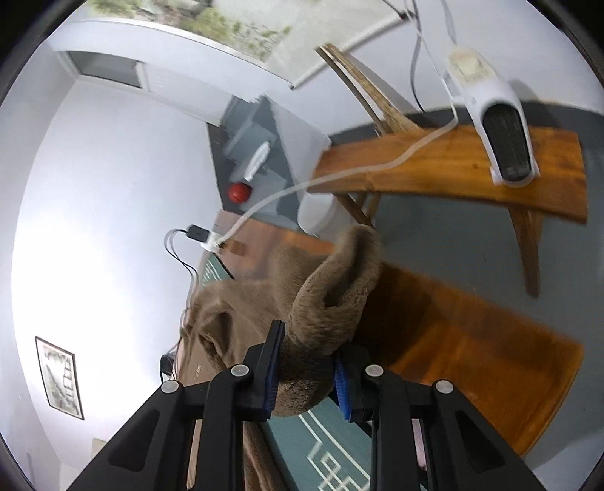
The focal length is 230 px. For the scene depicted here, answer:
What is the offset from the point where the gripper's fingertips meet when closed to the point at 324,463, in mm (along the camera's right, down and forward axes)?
(15, 130, 14)

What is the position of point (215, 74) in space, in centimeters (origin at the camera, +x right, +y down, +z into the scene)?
(-57.0, -121.1, 103.2)

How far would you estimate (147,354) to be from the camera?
6.440 feet

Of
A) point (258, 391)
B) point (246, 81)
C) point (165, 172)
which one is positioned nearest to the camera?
point (258, 391)

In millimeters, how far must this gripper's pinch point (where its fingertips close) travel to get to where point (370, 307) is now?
68

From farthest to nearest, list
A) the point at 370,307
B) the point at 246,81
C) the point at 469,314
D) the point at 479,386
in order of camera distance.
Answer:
the point at 246,81 > the point at 370,307 > the point at 469,314 > the point at 479,386

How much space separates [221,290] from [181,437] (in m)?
0.236

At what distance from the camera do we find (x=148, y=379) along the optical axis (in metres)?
1.996

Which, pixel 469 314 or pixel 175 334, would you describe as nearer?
pixel 469 314

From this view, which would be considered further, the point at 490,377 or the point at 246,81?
the point at 246,81

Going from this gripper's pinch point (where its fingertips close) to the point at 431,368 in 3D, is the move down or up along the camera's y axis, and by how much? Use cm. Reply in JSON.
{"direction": "down", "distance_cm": 2.9}

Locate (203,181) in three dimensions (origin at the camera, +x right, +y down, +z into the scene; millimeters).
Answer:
(-968, -798, 1983)

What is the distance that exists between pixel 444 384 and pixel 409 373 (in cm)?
7.9

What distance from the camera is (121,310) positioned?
1779mm

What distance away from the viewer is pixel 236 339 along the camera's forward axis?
22.9 cm

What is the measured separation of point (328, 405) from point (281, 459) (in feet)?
0.323

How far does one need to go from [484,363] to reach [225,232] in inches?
27.57

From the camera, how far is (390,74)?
0.671 metres

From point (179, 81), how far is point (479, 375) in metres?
2.168

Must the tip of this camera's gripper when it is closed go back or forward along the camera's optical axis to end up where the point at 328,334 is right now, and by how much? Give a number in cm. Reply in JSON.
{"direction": "back", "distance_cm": 3.7}

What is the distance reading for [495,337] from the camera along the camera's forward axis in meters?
0.096

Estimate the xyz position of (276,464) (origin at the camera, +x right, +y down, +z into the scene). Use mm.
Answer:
(-31, 216, 182)

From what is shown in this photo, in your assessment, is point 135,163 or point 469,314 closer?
point 469,314

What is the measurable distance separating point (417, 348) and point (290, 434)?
15.4 centimetres

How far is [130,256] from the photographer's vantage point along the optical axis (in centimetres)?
176.4

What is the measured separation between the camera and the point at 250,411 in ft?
0.204

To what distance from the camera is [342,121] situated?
1239mm
